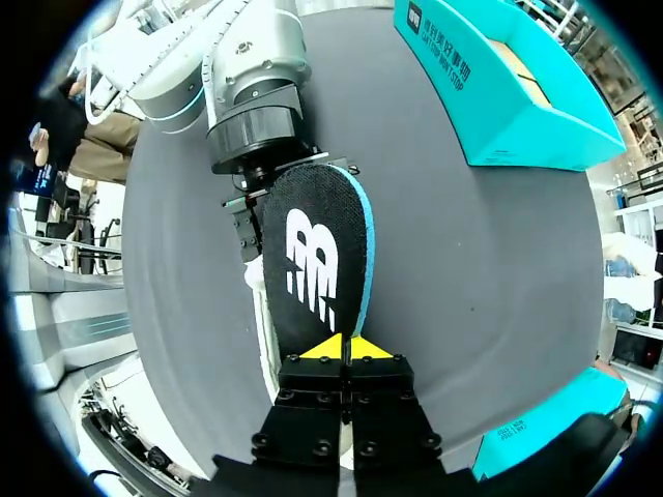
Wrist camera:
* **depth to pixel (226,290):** 25 cm
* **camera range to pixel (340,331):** 11 cm
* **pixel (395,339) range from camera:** 23 cm
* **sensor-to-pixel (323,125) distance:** 24 cm
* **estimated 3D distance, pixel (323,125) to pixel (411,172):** 13 cm
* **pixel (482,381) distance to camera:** 21 cm
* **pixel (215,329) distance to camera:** 25 cm
